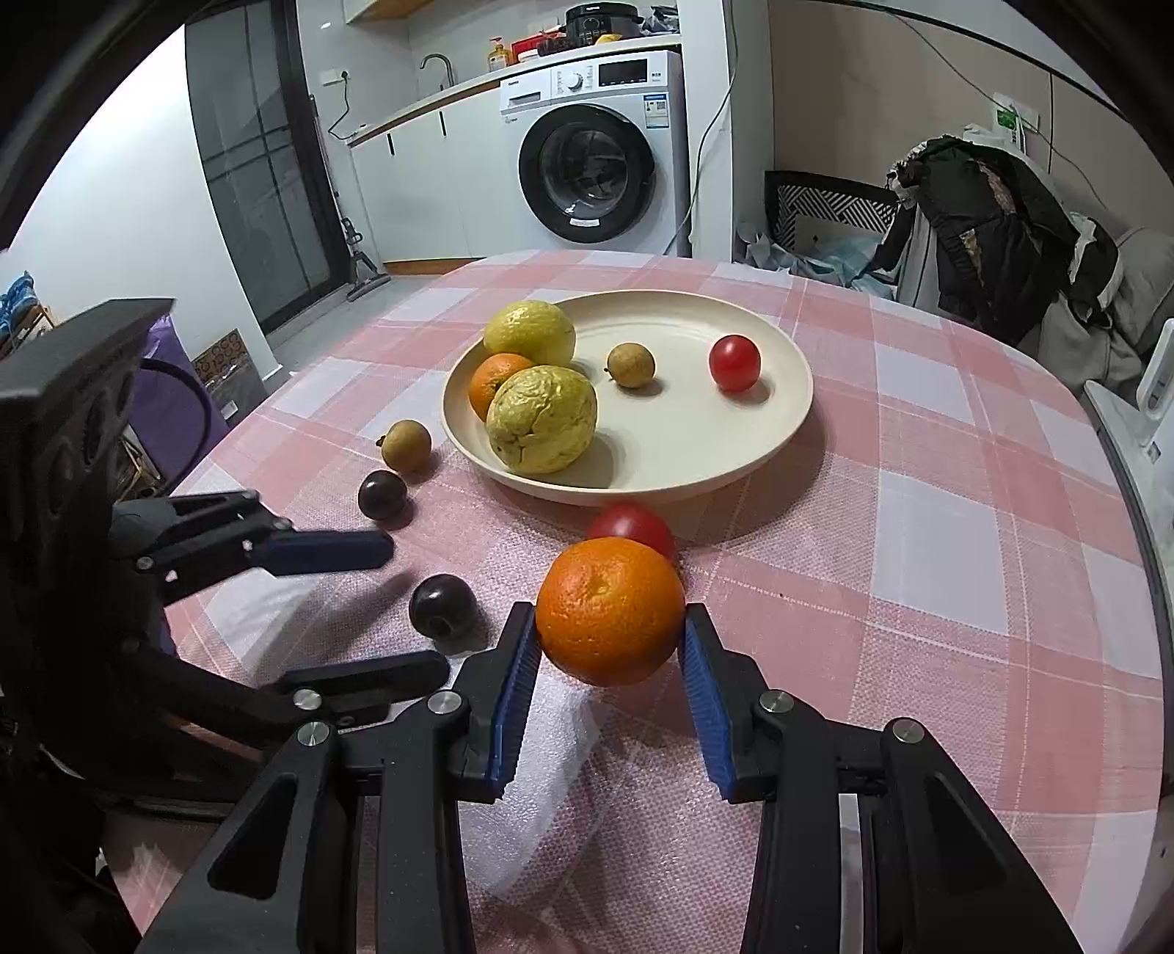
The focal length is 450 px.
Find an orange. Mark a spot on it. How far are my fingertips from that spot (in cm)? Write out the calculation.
Where the fingertips would meet: pixel (610, 629), depth ~ 12.9 cm
Orange: pixel (608, 610), depth ~ 10.7 cm
Ahead = object depth - fingertip depth = 10.7 - 12.9 = -2.2 cm
Right of the fingertips ~ -0.1 cm
Down from the fingertips ~ -1.1 cm
Straight-line distance = sqrt(ahead**2 + right**2 + down**2) = sqrt((-2.2)**2 + (-0.1)**2 + (-1.1)**2) = 2.5 cm
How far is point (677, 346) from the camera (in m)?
0.280
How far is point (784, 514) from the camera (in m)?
0.187
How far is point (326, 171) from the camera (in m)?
1.723
